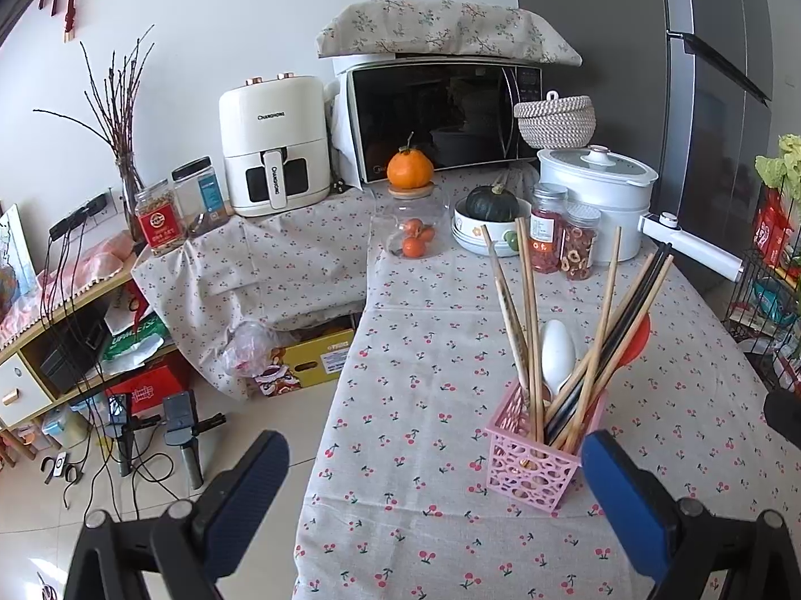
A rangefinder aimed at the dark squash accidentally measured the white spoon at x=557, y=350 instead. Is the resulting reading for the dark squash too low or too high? too low
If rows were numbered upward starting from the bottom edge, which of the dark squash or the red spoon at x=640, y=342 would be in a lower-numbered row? the red spoon
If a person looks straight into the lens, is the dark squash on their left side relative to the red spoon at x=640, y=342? no
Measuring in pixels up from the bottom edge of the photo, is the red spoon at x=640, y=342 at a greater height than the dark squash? no
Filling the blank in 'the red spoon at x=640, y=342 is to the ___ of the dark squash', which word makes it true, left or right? right
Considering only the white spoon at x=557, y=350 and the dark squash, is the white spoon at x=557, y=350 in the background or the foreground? the foreground
